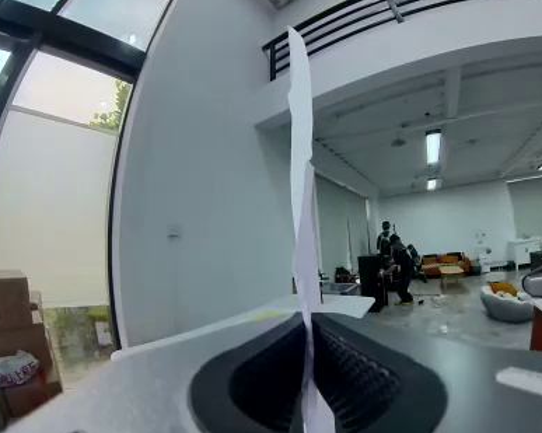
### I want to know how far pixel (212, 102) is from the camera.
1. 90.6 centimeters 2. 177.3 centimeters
2.

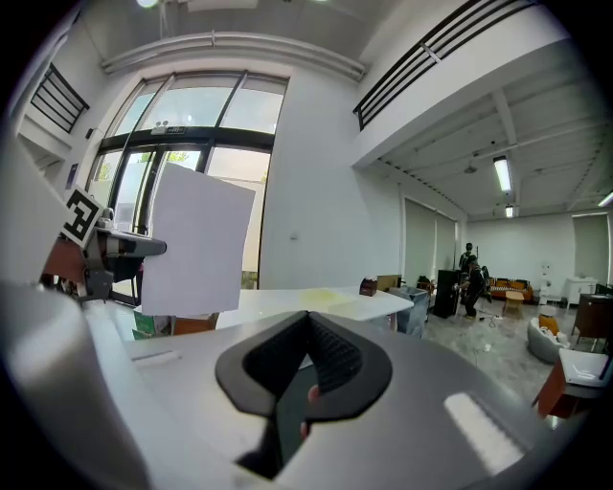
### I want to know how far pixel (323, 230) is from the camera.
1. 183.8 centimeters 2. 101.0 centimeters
1.

